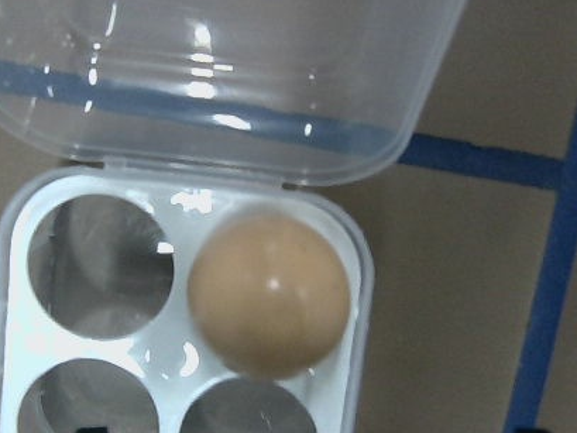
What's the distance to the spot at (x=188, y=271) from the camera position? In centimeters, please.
That's 17.6 cm.
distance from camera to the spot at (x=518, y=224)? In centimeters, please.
Roughly 21.1 cm from the viewpoint.
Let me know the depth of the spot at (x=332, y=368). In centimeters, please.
I'd estimate 18.0 cm.
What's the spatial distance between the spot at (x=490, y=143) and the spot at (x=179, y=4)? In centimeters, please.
~10.5 cm
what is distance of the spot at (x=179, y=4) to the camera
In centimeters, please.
The depth is 19.9 cm.
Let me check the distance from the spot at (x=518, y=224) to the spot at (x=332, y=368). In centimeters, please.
Around 7.8 cm, point to point.
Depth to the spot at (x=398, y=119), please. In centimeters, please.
20.5 cm or so.
